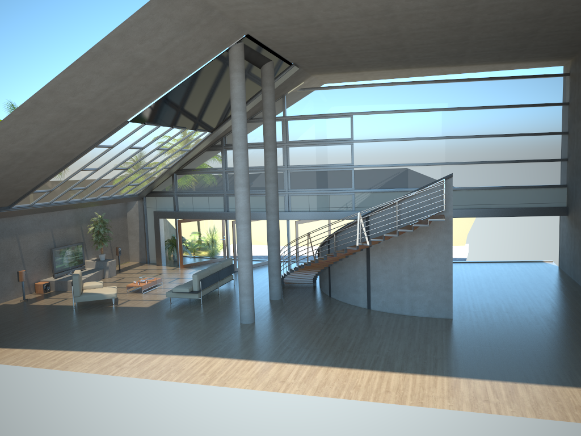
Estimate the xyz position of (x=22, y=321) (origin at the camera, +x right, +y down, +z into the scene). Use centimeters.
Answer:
(-723, 280, 1360)

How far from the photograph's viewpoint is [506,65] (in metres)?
17.2

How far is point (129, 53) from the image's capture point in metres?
10.0

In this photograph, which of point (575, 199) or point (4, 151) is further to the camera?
point (575, 199)

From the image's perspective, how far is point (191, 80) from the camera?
1269cm

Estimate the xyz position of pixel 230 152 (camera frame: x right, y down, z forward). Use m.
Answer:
(-2.32, -2.51, 19.31)

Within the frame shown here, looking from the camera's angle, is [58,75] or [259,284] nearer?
[58,75]

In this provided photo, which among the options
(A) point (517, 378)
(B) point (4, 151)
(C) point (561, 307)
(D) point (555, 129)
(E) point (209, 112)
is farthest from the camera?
(D) point (555, 129)

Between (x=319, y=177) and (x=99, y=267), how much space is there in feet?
29.3

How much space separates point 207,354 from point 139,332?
2.50 metres

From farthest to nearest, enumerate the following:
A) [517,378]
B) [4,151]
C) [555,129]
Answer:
[555,129], [4,151], [517,378]

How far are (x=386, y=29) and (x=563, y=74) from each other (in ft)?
27.0

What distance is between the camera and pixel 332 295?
1500 centimetres

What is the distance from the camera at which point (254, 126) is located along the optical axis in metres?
18.8

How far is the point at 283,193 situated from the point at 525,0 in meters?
10.5

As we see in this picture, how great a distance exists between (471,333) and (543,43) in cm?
850

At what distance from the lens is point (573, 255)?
16.3 metres

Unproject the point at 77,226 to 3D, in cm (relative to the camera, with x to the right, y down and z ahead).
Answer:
(-802, 33, 1893)

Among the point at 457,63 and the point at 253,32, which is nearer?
the point at 253,32

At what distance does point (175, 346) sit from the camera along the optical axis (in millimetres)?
11323

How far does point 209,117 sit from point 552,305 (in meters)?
11.4

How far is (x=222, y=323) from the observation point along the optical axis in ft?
42.2

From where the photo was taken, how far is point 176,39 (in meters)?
10.5
